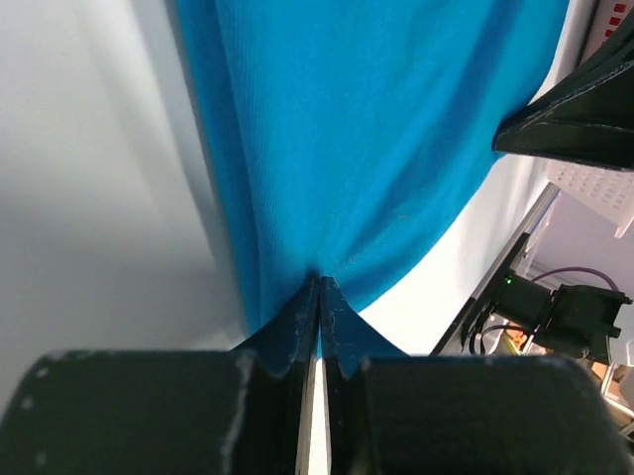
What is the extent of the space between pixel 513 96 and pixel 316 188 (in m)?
0.167

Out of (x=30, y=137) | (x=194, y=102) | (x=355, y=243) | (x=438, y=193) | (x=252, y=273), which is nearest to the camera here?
(x=30, y=137)

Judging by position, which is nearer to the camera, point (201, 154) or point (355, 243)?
point (201, 154)

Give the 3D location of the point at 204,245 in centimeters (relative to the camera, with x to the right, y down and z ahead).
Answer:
(-3.1, 0.3, 10.3)

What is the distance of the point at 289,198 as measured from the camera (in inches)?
4.39

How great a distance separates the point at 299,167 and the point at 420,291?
195 mm

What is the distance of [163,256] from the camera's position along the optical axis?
0.094 meters

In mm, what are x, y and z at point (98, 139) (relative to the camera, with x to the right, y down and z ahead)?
(-40, -18, 70)

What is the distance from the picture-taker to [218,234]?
106 millimetres

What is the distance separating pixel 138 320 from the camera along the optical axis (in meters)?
0.096

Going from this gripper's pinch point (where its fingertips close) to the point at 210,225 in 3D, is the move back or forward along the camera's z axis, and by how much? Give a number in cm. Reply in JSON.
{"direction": "back", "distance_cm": 4.7}

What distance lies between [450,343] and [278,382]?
0.462 meters

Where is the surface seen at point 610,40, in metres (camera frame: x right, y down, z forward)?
(0.170, -0.114, 0.226)

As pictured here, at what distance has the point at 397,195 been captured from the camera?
163 mm

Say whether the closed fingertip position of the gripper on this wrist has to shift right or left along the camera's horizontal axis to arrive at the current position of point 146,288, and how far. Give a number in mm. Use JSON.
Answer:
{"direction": "left", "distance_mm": 41}

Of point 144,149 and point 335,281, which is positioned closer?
point 144,149

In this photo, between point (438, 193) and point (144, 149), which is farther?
point (438, 193)

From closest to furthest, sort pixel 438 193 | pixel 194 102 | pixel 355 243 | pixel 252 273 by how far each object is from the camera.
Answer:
pixel 194 102 → pixel 252 273 → pixel 355 243 → pixel 438 193

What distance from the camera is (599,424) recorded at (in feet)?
0.099

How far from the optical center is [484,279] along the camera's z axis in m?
0.488

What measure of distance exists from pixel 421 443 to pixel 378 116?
118 mm

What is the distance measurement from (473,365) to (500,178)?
1.109 feet

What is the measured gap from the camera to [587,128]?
22.7 centimetres

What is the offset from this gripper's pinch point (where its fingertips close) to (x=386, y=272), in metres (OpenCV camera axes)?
(0.032, -0.001, 0.028)

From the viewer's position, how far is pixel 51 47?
59mm

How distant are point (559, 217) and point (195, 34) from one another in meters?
0.840

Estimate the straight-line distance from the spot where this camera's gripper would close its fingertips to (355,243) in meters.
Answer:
0.021
